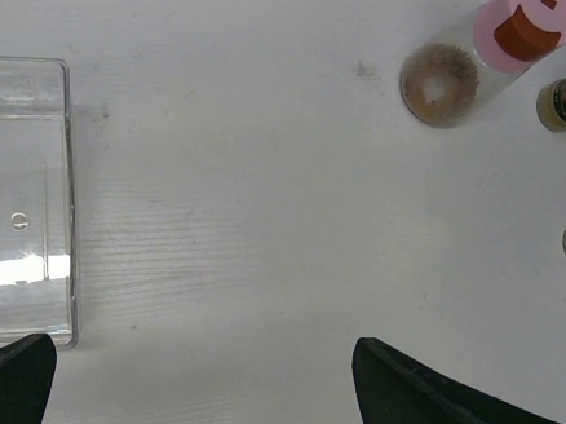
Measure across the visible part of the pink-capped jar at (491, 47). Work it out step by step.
True span ≈ 4.9 cm
Edges: (468, 15), (514, 79)
Span in the image = √((514 − 468)² + (79 − 15)²) = 79 px
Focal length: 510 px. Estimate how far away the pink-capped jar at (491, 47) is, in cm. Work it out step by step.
Distance = focal length × true span / span in the image = 510 × 4.9 / 79 = 31.6 cm
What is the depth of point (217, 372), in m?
0.34
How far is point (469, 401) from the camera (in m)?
0.09
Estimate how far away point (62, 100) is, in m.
0.33
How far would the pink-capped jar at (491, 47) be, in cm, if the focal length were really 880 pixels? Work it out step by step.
Distance = focal length × true span / span in the image = 880 × 4.9 / 79 = 54.6 cm
